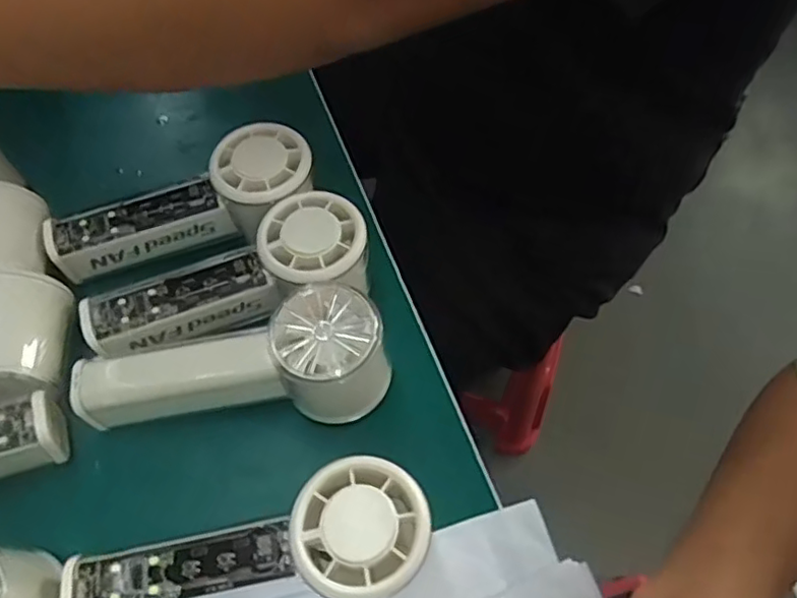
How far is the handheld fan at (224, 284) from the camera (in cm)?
34.9
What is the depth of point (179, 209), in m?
0.343
